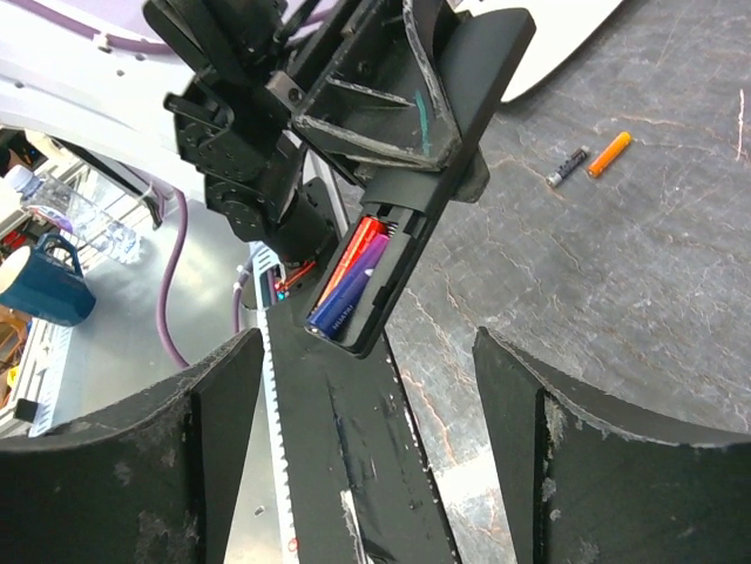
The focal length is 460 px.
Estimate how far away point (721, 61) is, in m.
0.368
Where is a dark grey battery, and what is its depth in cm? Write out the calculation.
Location: (580, 155)
Opposite edges: (549, 183), (587, 149)
Size in the image = √((587 - 549)² + (183 - 149)²) = 51 px
Real size ≈ 4.2 cm
Distance from the camera = focal length · real size / size in the image = 460 · 4.2 / 51 = 37.9 cm
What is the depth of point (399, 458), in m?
0.334
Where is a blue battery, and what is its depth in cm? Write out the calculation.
Location: (330, 316)
Opposite edges: (318, 331), (386, 237)
Size in the image = √((386 - 318)² + (331 - 237)²) = 116 px
Real size ≈ 4.2 cm
Distance from the camera = focal length · real size / size in the image = 460 · 4.2 / 116 = 16.7 cm
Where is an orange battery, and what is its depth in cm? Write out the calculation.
Location: (606, 158)
Opposite edges: (589, 174), (629, 134)
Size in the image = √((629 - 589)² + (174 - 134)²) = 57 px
Real size ≈ 4.6 cm
Distance from the camera = focal length · real size / size in the image = 460 · 4.6 / 57 = 37.1 cm
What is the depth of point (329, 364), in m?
0.407
